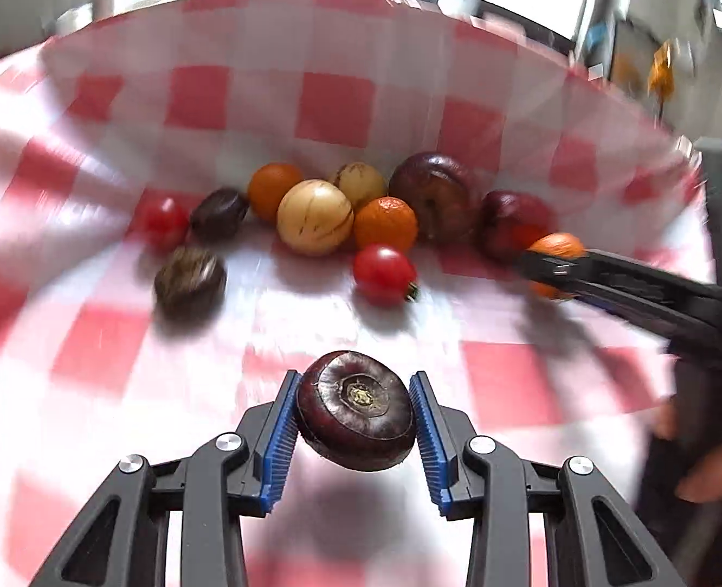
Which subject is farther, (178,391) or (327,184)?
(327,184)

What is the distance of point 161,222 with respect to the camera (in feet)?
0.57

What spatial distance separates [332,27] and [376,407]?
0.833 ft

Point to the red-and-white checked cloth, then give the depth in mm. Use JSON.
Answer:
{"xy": [193, 100], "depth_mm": 207}

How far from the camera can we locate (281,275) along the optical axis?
196 millimetres

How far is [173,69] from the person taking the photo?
192 millimetres

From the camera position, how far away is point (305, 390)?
0.10m

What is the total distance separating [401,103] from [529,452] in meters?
0.25

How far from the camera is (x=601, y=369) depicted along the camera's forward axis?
7.18 inches

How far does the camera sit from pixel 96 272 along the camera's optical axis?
0.17m

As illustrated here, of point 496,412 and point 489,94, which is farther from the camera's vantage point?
point 489,94

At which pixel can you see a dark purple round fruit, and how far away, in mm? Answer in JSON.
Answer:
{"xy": [356, 410], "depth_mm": 96}

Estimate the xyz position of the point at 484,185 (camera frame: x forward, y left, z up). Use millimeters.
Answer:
(258, -104, 91)

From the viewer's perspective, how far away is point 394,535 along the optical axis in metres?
0.10

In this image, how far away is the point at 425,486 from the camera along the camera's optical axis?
122mm

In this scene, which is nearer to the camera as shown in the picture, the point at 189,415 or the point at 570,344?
the point at 189,415

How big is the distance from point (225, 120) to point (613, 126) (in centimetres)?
36.1

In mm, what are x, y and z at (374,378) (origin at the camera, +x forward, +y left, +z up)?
(108, -4, -28)

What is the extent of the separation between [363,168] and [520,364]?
16.2cm
